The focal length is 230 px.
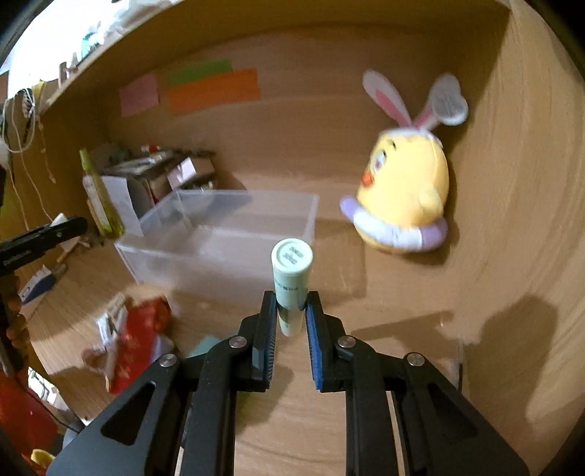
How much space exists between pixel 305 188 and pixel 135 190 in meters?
0.334

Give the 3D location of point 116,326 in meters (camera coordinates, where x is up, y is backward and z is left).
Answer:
(-0.105, -0.211, 0.217)

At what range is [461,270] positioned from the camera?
0.726ft

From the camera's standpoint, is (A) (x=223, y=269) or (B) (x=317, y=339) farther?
(A) (x=223, y=269)

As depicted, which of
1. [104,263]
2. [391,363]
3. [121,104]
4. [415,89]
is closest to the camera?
[391,363]

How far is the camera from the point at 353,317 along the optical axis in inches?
9.35

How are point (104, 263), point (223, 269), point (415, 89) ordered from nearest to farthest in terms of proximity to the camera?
point (223, 269) → point (415, 89) → point (104, 263)

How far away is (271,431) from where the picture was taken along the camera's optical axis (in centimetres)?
14.5

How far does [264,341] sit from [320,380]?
0.025 metres

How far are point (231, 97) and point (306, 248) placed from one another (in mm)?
389

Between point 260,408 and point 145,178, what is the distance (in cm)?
42.6

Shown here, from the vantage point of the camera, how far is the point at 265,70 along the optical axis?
0.994ft

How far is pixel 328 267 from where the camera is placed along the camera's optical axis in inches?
11.98

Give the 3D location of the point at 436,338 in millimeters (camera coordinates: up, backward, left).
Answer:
(-106, -198, -167)

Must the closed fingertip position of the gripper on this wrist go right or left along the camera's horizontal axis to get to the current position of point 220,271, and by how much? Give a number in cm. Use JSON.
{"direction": "left", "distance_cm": 6.8}

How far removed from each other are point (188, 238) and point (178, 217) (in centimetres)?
4.3

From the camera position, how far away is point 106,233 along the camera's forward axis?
0.397 meters

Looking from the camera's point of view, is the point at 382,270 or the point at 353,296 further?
the point at 382,270

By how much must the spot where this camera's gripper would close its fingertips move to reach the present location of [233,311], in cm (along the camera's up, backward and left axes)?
(-4.4, -12.6, 6.6)

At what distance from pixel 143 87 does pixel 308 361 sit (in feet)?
2.000

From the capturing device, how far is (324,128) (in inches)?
13.78

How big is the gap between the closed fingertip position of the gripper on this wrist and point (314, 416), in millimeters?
120

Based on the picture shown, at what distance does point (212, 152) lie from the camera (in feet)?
1.394

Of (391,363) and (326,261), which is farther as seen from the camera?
(326,261)

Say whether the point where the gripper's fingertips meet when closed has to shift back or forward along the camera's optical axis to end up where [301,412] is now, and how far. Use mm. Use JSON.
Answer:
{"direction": "forward", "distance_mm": 30}

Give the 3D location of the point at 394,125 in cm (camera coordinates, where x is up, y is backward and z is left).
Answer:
(19.6, -31.0, -17.7)

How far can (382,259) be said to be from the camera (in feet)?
1.009
